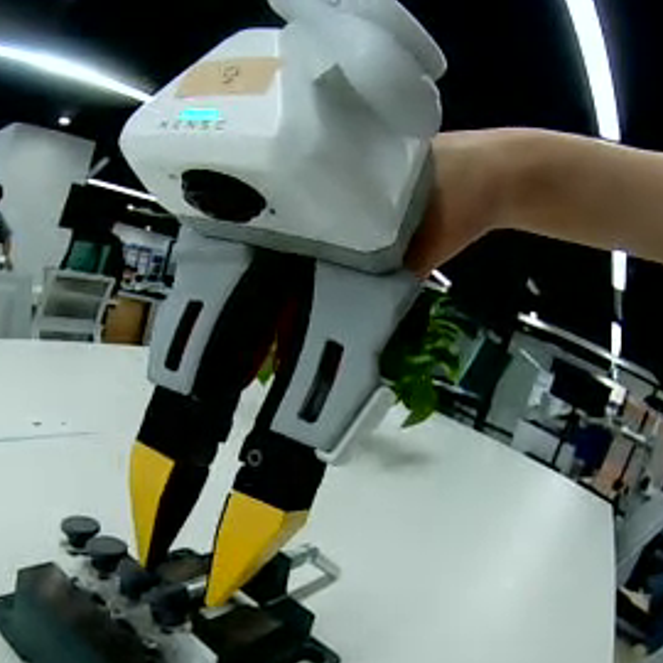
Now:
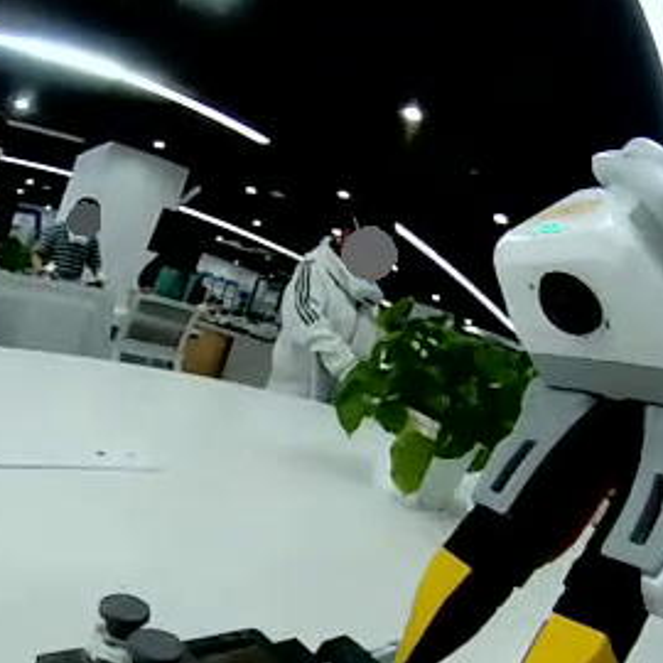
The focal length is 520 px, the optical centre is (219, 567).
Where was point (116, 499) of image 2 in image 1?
[57, 460]
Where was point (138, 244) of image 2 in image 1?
[49, 222]
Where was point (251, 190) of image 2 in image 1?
hidden
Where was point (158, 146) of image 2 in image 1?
[63, 122]
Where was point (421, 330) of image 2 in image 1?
hidden
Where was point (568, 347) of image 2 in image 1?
moved
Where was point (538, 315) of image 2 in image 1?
moved
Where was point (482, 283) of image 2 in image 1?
hidden
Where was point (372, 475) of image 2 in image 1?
hidden
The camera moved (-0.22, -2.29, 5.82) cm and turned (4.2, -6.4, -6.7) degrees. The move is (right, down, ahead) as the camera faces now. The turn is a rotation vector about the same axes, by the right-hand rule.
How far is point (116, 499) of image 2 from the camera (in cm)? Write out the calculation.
Match in image 1: (57, 460)
Lens distortion: too large to triangulate
Estimated depth ≈ 42.6 cm
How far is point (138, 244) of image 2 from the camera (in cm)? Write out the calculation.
Match in image 1: (49, 222)
Lens distortion: too large to triangulate
Estimated depth ≈ 467.5 cm
